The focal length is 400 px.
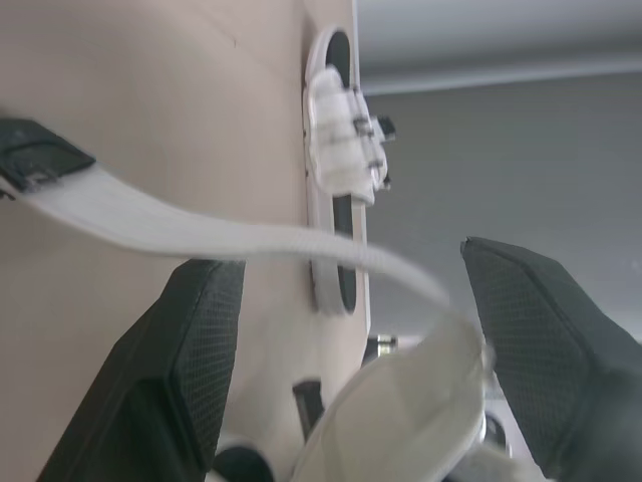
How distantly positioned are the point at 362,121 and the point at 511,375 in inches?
11.96

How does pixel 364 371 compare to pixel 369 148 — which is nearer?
pixel 364 371

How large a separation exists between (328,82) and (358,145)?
2.34 inches

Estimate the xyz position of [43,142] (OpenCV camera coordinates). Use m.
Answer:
(-0.053, -0.018, 0.074)

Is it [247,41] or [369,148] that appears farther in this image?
[369,148]

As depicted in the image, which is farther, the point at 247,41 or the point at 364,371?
the point at 247,41

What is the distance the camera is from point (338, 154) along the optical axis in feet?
1.15

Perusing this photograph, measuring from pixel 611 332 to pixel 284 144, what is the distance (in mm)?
281

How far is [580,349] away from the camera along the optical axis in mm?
60

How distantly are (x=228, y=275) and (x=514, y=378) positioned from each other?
6.2 cm

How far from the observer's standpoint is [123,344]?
62 millimetres

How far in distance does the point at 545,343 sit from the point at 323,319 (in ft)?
1.21

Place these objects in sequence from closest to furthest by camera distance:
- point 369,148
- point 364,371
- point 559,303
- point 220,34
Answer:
1. point 559,303
2. point 364,371
3. point 220,34
4. point 369,148

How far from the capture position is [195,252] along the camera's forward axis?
79 mm

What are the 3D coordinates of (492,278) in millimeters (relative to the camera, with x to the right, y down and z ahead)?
(38, 9, 89)

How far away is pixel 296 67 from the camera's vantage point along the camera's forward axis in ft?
1.18

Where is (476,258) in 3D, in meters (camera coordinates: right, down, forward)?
(0.037, 0.005, 0.097)

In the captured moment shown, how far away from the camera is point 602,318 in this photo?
0.06 m

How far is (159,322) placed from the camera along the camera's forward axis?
0.212 feet

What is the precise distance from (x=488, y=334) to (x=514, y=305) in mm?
16

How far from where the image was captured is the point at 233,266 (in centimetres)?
8.7

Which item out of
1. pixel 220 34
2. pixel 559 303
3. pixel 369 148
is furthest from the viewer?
pixel 369 148

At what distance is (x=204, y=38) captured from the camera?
19.6 cm
